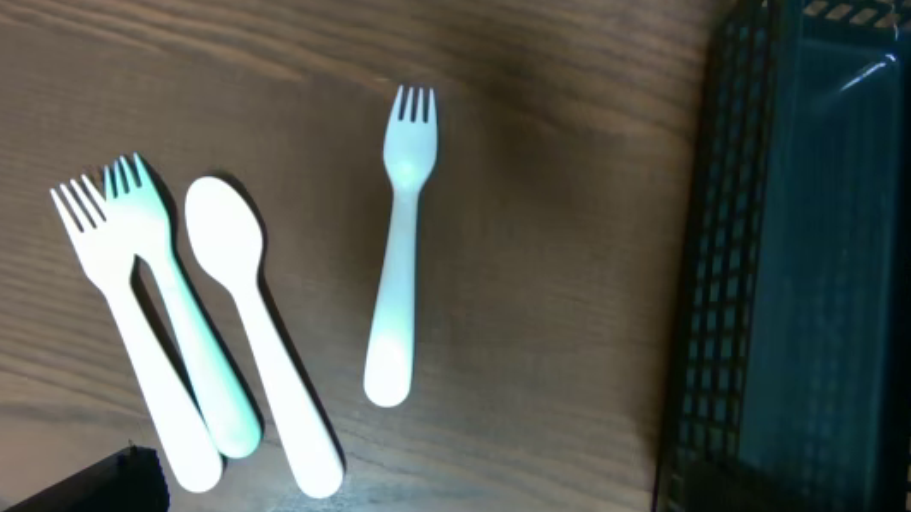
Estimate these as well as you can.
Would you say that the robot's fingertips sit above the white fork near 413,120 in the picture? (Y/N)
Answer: N
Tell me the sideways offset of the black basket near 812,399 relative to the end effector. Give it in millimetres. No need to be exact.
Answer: 193 millimetres to the right
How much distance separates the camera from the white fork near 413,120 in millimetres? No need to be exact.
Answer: 281 millimetres
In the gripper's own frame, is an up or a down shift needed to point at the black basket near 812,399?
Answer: down
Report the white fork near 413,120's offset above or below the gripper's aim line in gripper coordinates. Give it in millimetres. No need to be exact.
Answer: 22 millimetres up
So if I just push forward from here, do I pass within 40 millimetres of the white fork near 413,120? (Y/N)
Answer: Y
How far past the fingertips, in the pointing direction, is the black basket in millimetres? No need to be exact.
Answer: 144 millimetres
